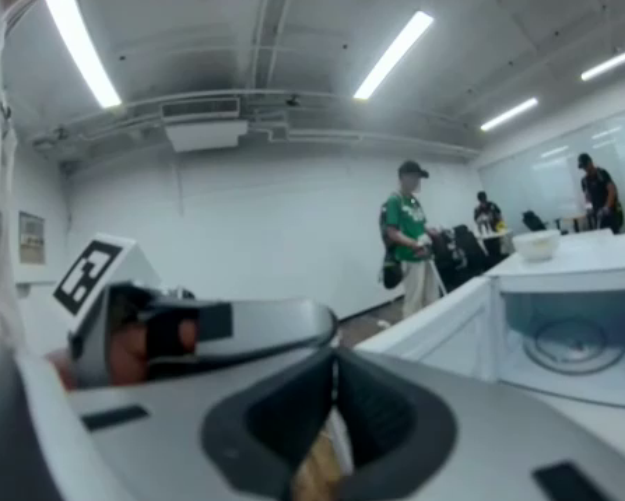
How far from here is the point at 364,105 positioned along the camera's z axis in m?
3.364

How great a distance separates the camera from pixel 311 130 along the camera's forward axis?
266.1cm

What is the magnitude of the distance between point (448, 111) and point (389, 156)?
2198 mm

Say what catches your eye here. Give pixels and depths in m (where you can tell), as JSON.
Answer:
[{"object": "door", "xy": [441, 322], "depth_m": 0.252}, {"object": "microwave", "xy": [607, 312]}]

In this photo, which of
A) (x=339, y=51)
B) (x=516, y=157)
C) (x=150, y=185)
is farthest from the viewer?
(x=516, y=157)

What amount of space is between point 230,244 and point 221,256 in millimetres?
202

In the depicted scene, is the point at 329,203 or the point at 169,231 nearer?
the point at 169,231

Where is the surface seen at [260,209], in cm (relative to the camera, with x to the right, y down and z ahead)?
(-73.8, -58.2, 293.4)

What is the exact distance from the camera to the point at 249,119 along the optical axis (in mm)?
2481

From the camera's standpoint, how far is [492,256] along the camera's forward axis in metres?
2.496

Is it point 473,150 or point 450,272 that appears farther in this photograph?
point 473,150

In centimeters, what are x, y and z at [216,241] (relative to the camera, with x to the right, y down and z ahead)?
(-130.2, -11.8, 273.6)

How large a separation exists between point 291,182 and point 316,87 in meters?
1.597

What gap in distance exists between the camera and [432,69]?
8.310ft

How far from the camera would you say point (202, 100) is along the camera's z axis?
1874 millimetres

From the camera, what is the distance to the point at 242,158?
9.588 feet

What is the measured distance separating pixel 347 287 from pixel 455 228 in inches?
81.30

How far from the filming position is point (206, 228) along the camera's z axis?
106.81 inches
